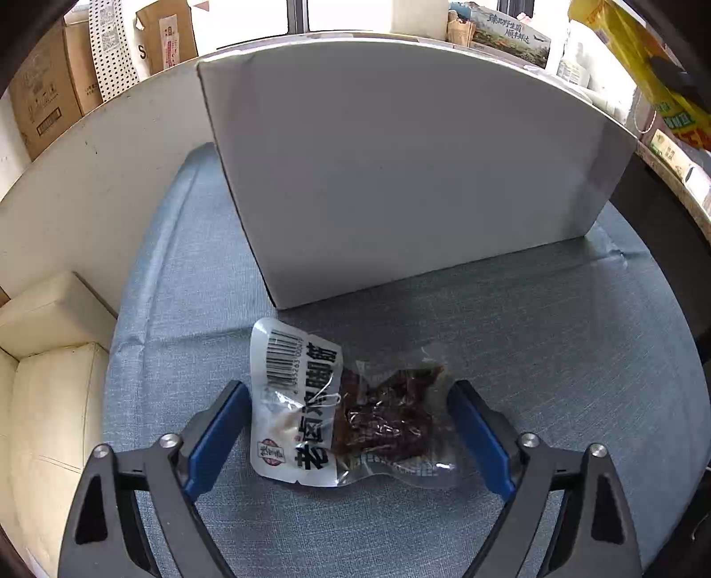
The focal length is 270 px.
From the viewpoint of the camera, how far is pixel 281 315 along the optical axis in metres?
0.139

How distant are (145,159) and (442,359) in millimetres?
438

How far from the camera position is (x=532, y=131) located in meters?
0.082

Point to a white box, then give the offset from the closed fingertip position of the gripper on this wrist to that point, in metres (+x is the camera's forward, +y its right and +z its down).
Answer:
(400, 177), offset (-0.039, 0.018, -0.083)

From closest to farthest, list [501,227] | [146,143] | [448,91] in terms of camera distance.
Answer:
1. [448,91]
2. [501,227]
3. [146,143]

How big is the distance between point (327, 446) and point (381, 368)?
1.72 inches

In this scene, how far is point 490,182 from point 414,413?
4.26 inches

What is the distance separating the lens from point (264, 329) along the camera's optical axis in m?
0.107

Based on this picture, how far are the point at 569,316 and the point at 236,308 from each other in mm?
207

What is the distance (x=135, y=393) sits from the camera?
0.112 metres

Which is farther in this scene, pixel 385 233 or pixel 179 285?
pixel 179 285

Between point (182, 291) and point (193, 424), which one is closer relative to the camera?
point (193, 424)

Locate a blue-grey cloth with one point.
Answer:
(533, 355)

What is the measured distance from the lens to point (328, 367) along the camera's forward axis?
0.111 m

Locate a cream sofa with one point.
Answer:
(48, 355)

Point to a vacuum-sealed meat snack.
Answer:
(347, 408)

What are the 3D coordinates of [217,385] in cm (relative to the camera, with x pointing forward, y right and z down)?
(11.8, -6.5, 3.7)

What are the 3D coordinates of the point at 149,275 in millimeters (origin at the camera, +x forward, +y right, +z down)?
(156, -144, -24)

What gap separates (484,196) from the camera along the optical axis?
0.111 meters

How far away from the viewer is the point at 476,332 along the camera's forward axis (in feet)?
0.438

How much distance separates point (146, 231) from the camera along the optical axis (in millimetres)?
186
